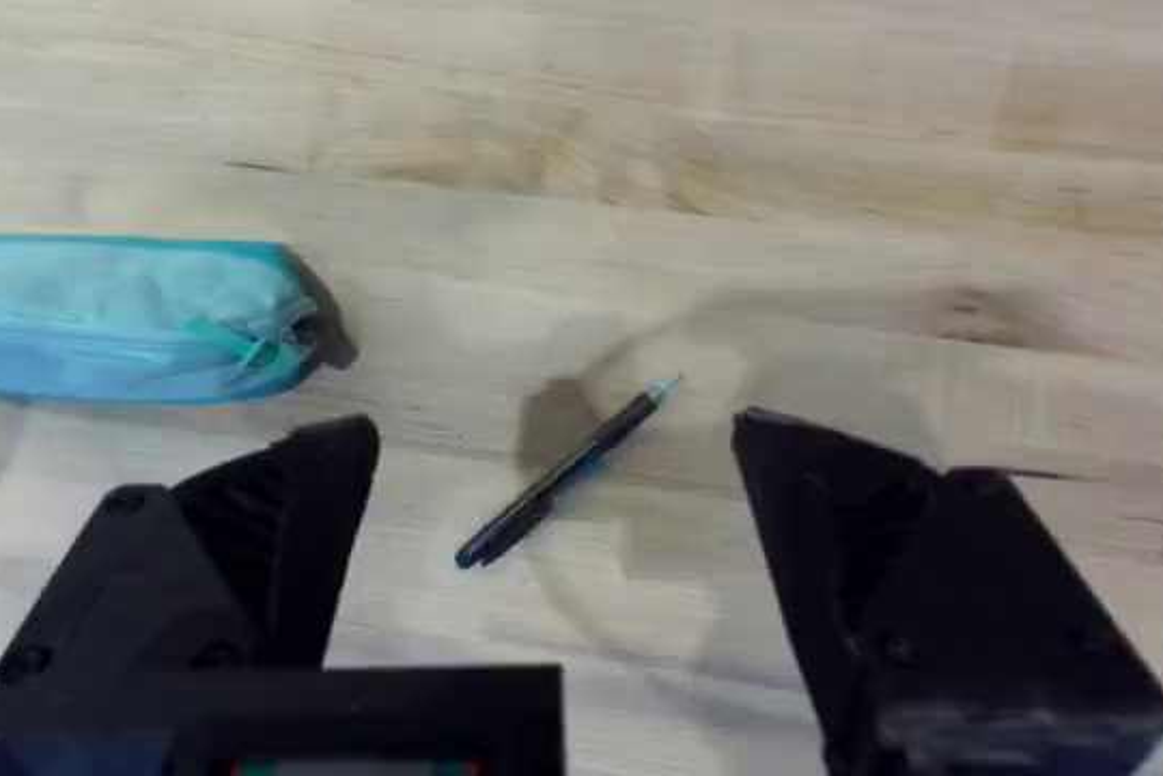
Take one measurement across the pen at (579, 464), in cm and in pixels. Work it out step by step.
Real span: about 14.6 cm
Opposite edges: (462, 568), (682, 374)
Span in pixels = sqrt((682 - 462)^2 + (568 - 374)^2) = 293 px
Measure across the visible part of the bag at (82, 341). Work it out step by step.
Real span: about 7.9 cm
Opposite edges: (80, 400), (86, 239)
Span in pixels = sqrt((86 - 80)^2 + (400 - 239)^2) = 161 px
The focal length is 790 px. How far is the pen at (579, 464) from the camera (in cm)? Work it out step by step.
Depth = focal length * real span / span in pixels = 790 * 14.6 / 293 = 39.4 cm
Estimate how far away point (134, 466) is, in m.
0.425
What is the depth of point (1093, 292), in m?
0.368
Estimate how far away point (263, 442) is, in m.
0.416
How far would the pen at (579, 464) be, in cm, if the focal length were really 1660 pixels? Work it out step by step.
Depth = focal length * real span / span in pixels = 1660 * 14.6 / 293 = 82.7 cm
